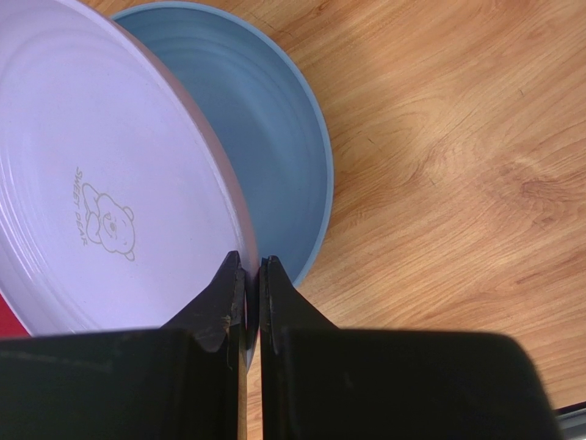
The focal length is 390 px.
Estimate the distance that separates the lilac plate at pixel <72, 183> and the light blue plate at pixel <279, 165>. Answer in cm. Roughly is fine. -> Around 11 cm, point to point.
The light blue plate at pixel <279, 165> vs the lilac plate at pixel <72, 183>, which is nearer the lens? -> Should be the lilac plate.
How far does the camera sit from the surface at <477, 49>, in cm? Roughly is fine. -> 21 cm from the camera.
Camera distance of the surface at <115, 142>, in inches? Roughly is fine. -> The surface at <115, 142> sits about 6 in away.
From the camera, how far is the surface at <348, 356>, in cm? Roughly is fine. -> I'd estimate 3 cm.
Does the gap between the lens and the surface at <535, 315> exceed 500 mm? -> Nope
